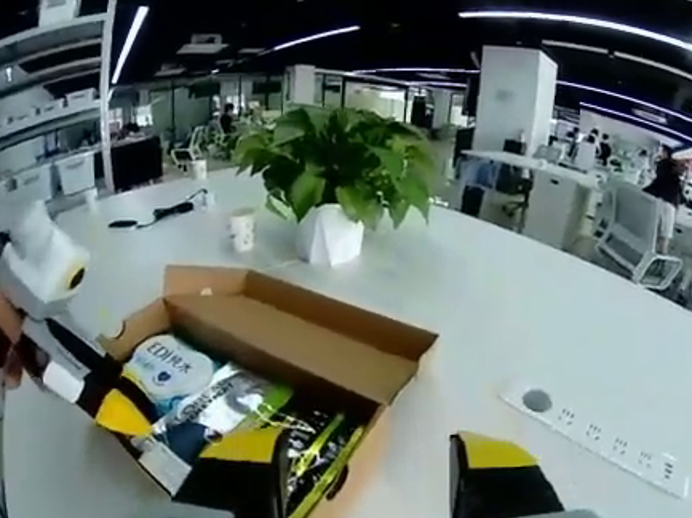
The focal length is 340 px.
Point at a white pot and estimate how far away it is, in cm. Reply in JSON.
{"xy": [330, 240], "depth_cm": 61.2}
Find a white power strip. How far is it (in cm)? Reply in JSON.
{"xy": [603, 442], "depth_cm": 28.5}
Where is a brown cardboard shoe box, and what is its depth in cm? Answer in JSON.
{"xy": [315, 344], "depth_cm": 35.8}
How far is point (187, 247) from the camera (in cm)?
68.4
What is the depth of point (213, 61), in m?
4.84
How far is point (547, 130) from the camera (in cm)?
466.8
